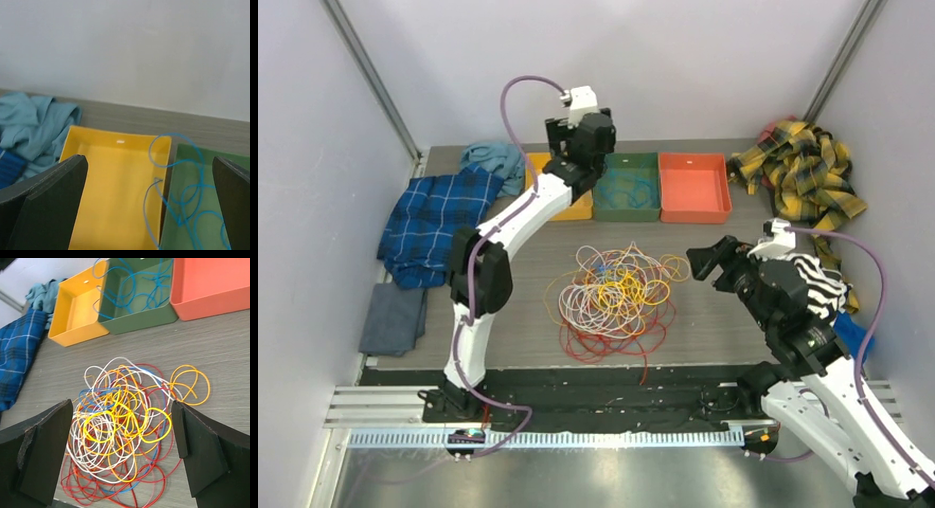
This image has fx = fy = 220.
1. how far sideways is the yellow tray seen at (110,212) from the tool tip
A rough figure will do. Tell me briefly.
0.07 m to the left, roughly.
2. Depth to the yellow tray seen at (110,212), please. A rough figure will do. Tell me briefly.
Estimated at 0.38 m.
